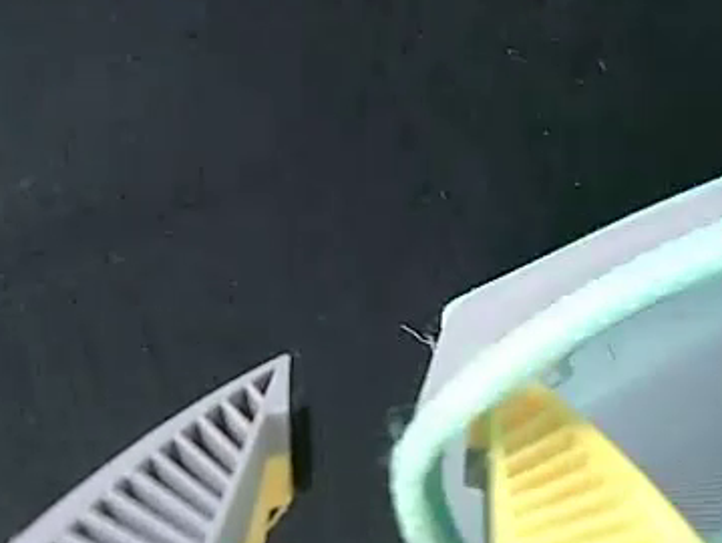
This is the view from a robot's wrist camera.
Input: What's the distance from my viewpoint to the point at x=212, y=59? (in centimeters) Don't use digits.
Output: thirty-two centimetres
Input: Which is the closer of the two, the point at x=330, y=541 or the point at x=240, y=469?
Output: the point at x=240, y=469
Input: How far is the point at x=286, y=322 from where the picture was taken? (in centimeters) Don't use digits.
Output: thirty-one centimetres
